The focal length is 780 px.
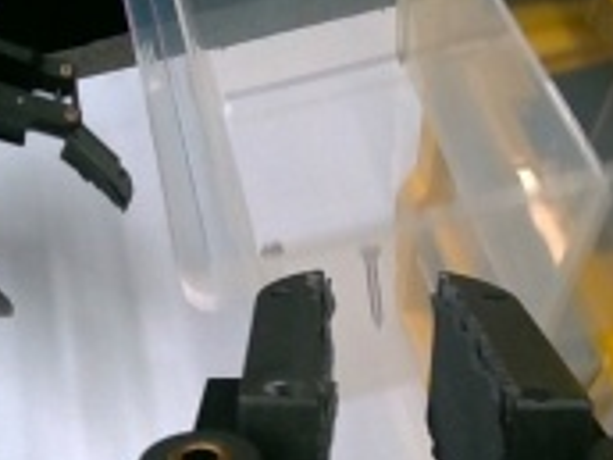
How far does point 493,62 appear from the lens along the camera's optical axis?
0.611 ft

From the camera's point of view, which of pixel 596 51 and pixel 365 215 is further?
pixel 365 215

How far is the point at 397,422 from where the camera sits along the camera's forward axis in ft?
1.37

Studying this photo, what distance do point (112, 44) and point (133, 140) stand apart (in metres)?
0.85

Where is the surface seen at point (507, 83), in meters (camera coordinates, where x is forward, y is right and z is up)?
(0.181, 0.046, 0.034)

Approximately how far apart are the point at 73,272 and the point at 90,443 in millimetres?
111

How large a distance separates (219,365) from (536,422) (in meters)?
0.38

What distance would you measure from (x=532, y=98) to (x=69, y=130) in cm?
24.5

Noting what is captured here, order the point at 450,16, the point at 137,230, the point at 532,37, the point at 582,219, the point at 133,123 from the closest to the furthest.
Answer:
the point at 582,219
the point at 450,16
the point at 532,37
the point at 137,230
the point at 133,123

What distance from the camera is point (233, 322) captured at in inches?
17.87

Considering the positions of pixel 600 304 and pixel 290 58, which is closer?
pixel 600 304

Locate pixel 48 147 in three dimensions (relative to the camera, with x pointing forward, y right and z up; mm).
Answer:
(530, -176, 55)

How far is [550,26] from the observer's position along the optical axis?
27.4cm

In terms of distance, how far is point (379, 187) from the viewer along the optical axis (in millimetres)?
506

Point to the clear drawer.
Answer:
(297, 83)

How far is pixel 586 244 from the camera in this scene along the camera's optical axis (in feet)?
0.53

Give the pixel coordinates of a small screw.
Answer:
(368, 279)

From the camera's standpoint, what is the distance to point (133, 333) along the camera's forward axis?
0.45 meters

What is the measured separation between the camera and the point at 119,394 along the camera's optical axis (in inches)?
17.02
